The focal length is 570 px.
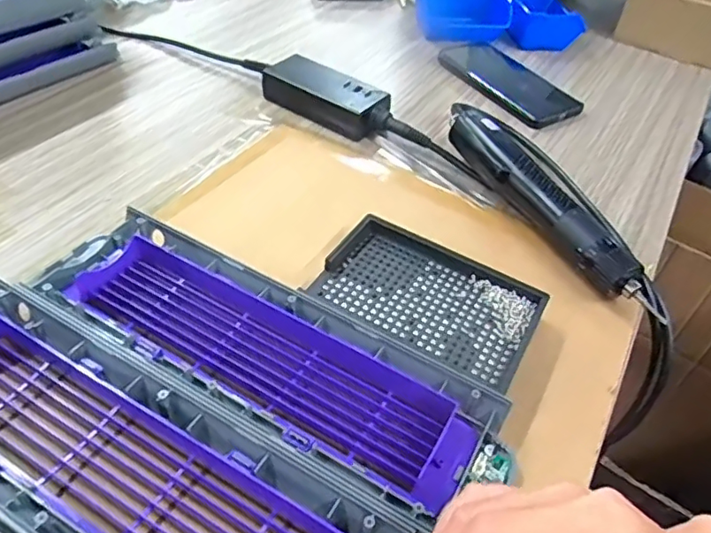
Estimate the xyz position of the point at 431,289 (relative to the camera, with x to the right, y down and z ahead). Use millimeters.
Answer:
(49, 15, 367)

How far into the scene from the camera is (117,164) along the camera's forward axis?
1.535ft

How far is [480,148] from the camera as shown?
0.458 meters

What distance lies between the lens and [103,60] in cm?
57.0

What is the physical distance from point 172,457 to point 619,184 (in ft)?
1.430

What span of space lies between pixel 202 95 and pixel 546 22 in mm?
424

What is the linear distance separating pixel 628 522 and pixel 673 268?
0.756 metres

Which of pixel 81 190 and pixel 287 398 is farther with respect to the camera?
pixel 81 190

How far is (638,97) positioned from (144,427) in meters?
0.627

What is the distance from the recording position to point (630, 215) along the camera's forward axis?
473 mm

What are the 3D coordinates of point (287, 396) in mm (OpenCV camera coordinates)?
(-36, 70, 308)

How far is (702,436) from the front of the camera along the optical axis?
3.103 ft

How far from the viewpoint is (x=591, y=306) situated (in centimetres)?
39.0

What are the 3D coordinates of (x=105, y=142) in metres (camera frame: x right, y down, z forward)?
(-0.210, -0.104, 0.487)

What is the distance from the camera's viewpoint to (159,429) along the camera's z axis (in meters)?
0.293

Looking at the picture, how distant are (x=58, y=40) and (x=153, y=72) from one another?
87mm

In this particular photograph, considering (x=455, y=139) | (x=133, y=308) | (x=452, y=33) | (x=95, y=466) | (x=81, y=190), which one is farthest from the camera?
(x=452, y=33)

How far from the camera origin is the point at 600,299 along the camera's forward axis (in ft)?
1.291

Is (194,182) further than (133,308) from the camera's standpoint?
Yes

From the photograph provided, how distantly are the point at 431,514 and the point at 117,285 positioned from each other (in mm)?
225

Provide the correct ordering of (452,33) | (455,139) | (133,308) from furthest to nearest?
1. (452,33)
2. (455,139)
3. (133,308)

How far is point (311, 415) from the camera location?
11.86 inches

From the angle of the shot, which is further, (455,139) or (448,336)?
(455,139)
